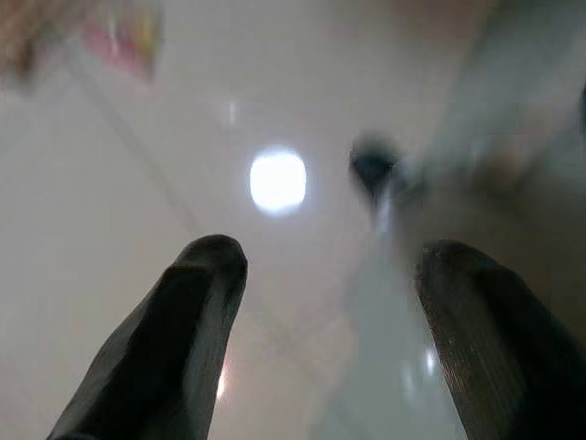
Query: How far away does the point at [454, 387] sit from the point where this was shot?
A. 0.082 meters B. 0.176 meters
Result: A
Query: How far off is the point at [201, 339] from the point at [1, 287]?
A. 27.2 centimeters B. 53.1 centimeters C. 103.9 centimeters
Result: C
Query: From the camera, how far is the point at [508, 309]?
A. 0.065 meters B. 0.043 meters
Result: A
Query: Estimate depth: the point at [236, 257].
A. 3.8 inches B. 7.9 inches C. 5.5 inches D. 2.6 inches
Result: A
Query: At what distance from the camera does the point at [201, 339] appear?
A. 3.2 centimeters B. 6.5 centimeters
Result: B
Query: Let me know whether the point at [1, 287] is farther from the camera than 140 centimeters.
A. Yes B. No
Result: B
